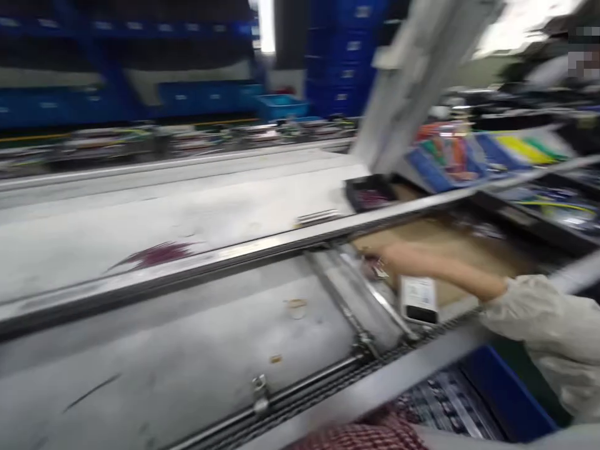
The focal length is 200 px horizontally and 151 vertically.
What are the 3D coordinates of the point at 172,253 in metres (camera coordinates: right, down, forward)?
(-0.291, 0.087, 0.437)

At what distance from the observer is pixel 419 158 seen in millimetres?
636

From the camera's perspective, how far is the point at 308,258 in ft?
1.657

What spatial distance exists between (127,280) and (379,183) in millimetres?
682

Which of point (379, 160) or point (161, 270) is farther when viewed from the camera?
point (379, 160)

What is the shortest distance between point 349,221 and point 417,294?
0.844 feet

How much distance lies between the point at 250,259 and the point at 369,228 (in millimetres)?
332

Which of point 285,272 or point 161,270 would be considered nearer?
point 161,270

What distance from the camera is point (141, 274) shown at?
36.5 centimetres

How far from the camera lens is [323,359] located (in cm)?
36.5

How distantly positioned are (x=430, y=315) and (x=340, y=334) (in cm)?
18.9

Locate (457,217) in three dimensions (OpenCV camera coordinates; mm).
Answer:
(519, -32, 657)

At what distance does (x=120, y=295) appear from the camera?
359mm

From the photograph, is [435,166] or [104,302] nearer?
[104,302]

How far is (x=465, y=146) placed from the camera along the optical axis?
2.234 feet

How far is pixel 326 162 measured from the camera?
0.635 metres

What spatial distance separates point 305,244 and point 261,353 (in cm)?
29.3

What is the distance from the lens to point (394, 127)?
1.945 ft

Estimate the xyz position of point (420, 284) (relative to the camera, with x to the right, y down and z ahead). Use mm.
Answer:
(269, 178, 445)

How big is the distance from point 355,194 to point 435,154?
36.2cm

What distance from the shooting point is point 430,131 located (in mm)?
665
